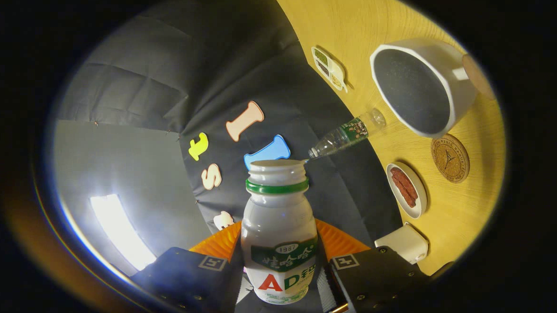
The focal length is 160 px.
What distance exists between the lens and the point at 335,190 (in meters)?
0.648

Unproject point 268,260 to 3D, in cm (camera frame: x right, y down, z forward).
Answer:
(-0.7, 8.0, 8.3)

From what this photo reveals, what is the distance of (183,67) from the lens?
634mm

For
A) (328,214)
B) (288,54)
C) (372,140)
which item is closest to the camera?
(372,140)

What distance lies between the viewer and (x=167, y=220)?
2.957 feet

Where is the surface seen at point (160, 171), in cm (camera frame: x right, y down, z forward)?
(-100.4, 14.4, 103.4)

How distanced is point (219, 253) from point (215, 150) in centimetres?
103.8

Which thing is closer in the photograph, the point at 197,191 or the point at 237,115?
the point at 237,115

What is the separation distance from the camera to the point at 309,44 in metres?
0.374

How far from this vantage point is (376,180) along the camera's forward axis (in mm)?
565

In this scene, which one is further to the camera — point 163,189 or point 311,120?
point 163,189

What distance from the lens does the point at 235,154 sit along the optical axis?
939mm

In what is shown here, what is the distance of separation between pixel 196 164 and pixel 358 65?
49.47 inches

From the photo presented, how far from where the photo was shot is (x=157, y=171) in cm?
101.2

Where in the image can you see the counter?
(353, 19)

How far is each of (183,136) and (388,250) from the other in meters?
1.486

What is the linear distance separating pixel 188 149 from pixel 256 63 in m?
0.958

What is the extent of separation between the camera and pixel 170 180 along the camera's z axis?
3.544 ft
